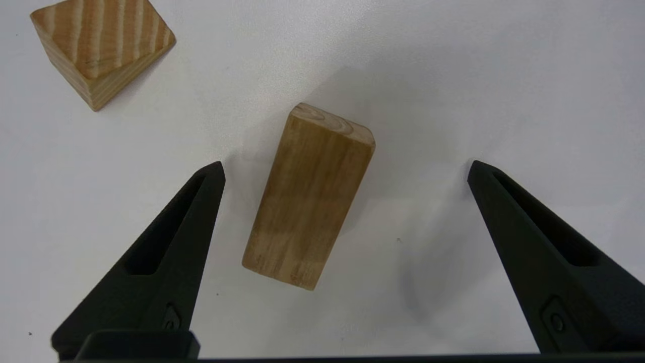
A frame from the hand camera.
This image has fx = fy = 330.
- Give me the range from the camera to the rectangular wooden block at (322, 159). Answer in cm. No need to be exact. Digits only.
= 10
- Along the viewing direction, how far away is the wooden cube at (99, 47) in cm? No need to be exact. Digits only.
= 11
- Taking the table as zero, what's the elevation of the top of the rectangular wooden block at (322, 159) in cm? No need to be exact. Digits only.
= 3
